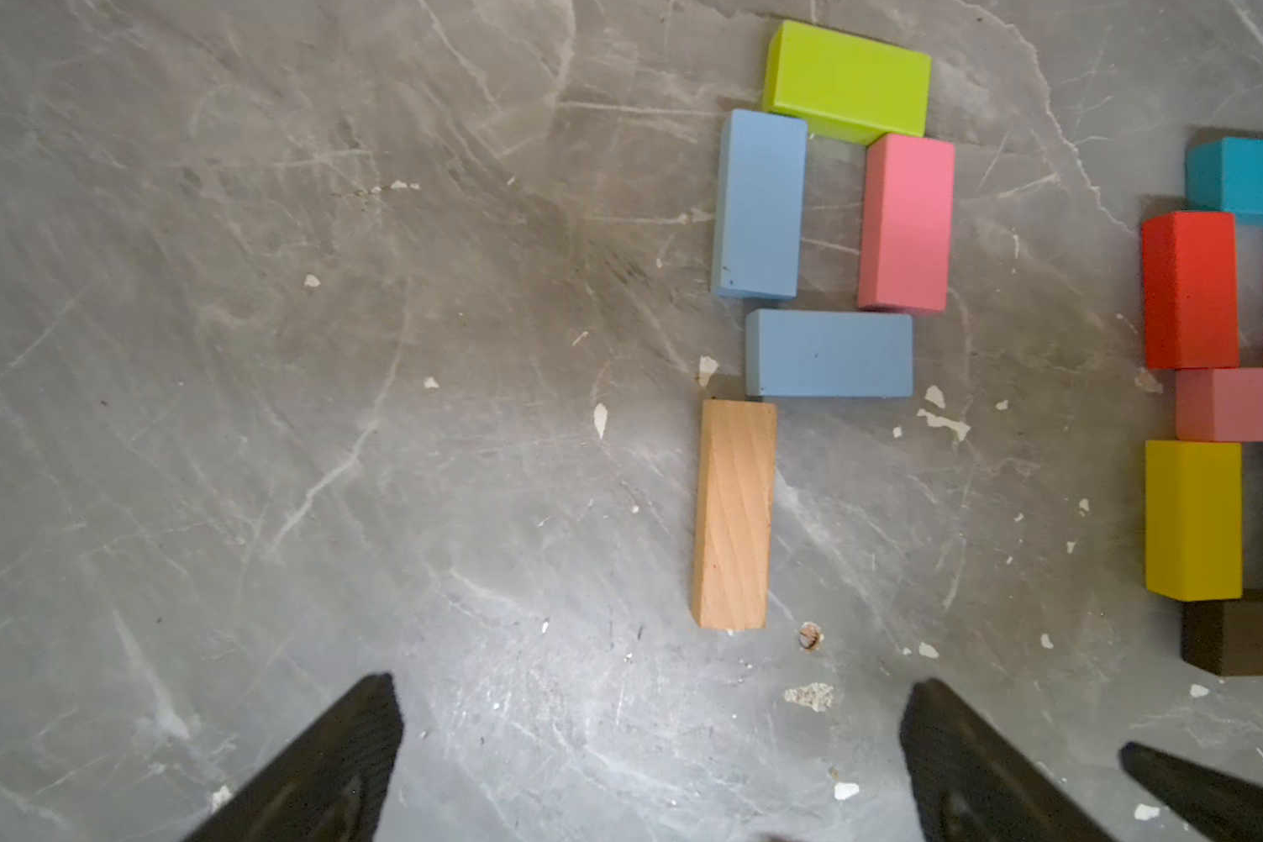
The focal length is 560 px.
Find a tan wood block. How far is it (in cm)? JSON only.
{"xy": [734, 514], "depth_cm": 19.9}
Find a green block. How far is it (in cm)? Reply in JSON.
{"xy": [848, 81], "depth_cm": 20.7}
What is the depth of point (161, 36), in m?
0.185
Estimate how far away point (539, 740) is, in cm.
20.2
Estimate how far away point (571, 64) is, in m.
0.206
